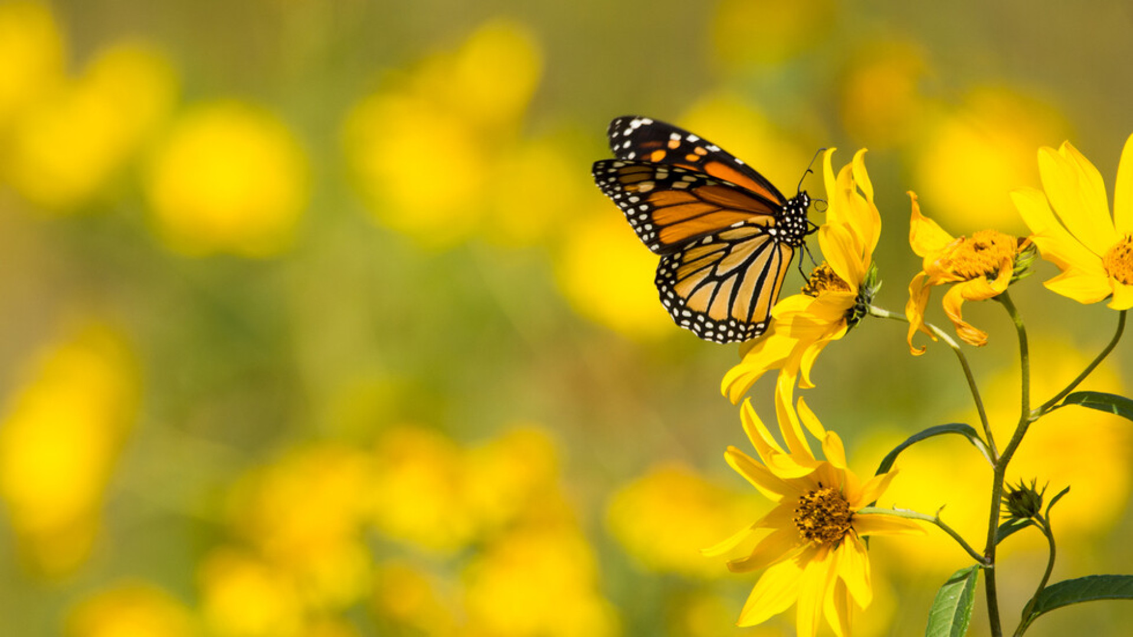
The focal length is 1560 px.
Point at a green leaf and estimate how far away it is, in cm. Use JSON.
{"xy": [930, 434], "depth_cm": 35.3}
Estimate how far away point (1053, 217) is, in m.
0.370
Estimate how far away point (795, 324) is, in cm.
39.5
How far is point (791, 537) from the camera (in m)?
0.384
